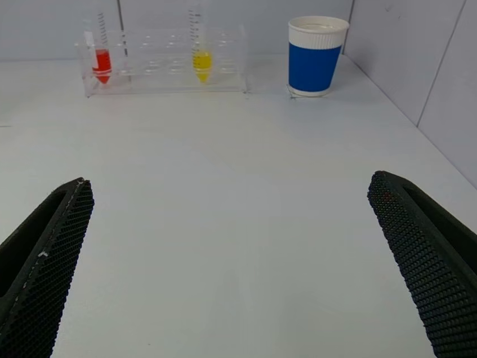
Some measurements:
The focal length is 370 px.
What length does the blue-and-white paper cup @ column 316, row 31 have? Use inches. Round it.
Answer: 4 inches
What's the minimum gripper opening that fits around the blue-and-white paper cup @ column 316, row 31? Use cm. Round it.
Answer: 6 centimetres
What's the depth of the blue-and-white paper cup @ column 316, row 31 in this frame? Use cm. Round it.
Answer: 45 centimetres
